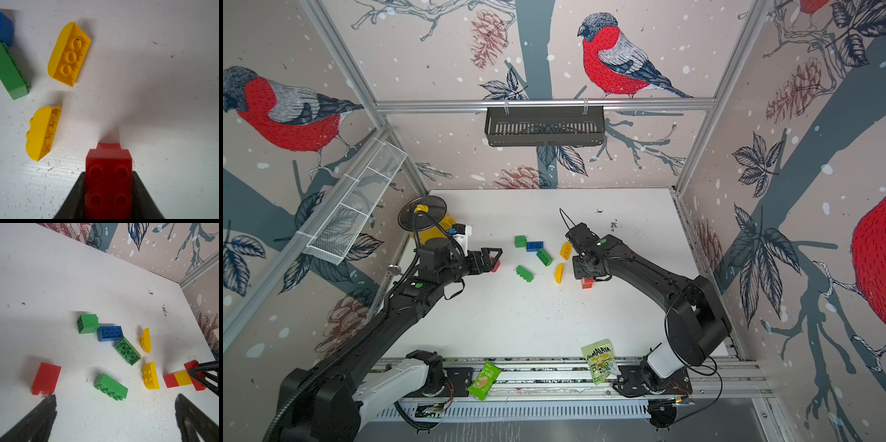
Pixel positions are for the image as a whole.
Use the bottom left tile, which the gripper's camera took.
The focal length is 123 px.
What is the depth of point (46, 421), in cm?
8.2
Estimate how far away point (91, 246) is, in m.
0.470
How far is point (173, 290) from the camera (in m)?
0.689
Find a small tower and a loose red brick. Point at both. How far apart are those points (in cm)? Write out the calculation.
Small tower: at (180, 379), depth: about 33.5 cm
Loose red brick: at (45, 378), depth: about 18.9 cm
Offset across the image: about 29.0 cm
Depth offset = 33.5 - 18.9 = 14.6 cm
Distance = sqrt(offset across the image^2 + depth offset^2) = sqrt(29.0^2 + 14.6^2) = 32.5 cm
